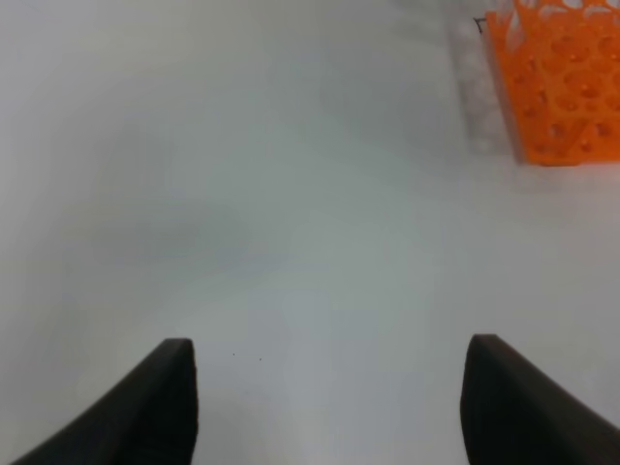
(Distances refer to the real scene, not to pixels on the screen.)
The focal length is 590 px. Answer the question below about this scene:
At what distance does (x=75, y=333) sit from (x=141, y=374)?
0.932ft

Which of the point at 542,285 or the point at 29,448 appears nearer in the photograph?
the point at 29,448

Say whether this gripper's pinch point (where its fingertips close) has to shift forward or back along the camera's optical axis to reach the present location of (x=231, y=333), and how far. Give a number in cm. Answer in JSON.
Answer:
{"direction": "forward", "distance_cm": 24.1}

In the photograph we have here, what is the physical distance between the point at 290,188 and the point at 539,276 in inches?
7.16

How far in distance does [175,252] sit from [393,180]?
165 millimetres

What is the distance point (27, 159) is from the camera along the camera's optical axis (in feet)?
1.40

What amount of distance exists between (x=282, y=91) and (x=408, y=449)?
0.28 meters

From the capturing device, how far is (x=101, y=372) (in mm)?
348

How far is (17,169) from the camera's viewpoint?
42.0 cm

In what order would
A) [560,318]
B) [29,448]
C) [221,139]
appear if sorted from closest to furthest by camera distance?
[29,448]
[560,318]
[221,139]

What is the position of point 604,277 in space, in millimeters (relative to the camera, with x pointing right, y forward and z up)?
(196, 401, -28)

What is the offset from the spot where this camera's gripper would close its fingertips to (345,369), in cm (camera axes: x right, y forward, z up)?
(1.5, 23.4, -5.1)

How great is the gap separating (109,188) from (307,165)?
14.2cm

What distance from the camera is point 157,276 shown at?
38.3 centimetres

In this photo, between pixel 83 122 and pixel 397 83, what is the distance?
0.815ft

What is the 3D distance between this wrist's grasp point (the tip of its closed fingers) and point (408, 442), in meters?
0.24

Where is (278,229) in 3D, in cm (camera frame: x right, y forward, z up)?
(-2.6, 40.7, 0.5)

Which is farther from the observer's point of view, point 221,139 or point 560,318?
point 221,139

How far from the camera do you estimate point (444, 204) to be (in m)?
0.42

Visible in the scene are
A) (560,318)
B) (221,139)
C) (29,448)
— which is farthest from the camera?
(221,139)

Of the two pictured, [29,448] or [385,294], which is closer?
[29,448]

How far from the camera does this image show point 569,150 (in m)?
0.44

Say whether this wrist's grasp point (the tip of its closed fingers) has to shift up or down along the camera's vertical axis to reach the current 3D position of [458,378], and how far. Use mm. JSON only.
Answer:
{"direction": "down", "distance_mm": 56}

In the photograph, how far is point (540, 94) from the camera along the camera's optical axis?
438 mm

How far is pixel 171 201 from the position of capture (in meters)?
0.41

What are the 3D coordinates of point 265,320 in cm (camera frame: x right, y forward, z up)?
(-3.1, 37.1, -5.3)

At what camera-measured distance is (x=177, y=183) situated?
42.2cm
